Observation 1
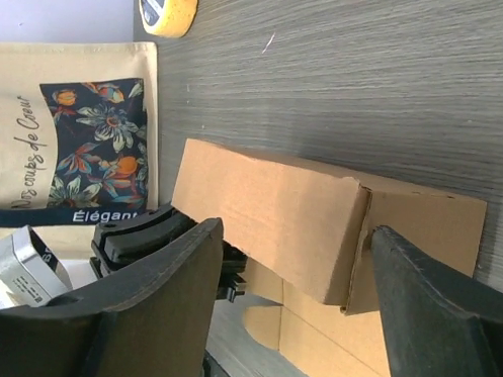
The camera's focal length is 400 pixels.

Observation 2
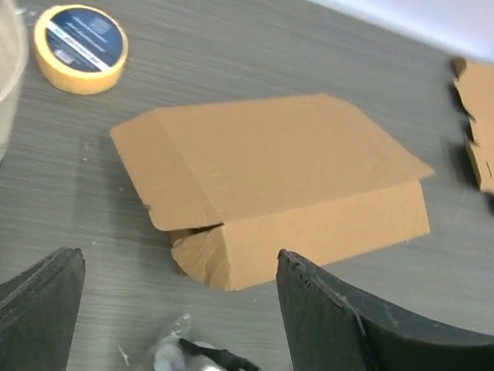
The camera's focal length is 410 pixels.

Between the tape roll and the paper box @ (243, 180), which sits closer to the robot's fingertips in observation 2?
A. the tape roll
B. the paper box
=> B
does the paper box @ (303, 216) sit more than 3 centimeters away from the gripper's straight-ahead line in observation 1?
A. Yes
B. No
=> B
